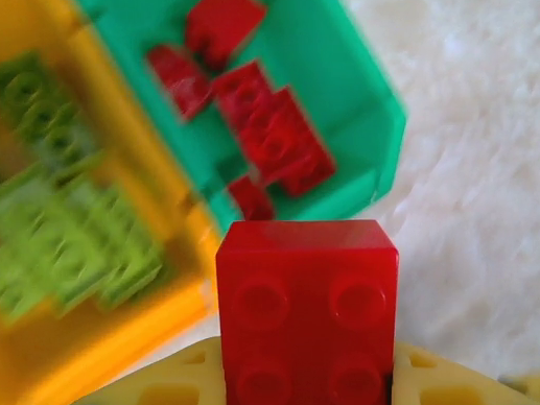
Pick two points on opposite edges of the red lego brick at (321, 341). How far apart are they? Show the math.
Real span ~ 3.0 cm
Opposite edges: (221, 341), (393, 341)
Apparent span = 393 - 221 = 172 px
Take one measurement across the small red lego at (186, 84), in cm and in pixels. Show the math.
Real span ~ 4.5 cm
Opposite edges: (162, 45), (202, 109)
Apparent span = sqrt((202 - 162)**2 + (109 - 45)**2) = 75 px
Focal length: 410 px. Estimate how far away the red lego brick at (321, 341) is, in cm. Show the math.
Depth = focal length * real span / apparent span = 410 * 3.0 / 172 = 7.2 cm
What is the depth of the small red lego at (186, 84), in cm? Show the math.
Depth = focal length * real span / apparent span = 410 * 4.5 / 75 = 24.6 cm
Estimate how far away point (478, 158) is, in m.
0.345
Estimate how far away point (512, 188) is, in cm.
35.6
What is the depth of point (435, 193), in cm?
32.5
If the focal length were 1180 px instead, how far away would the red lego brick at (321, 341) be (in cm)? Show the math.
Depth = focal length * real span / apparent span = 1180 * 3.0 / 172 = 20.6 cm
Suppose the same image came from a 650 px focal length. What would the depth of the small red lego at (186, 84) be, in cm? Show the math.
Depth = focal length * real span / apparent span = 650 * 4.5 / 75 = 39.0 cm
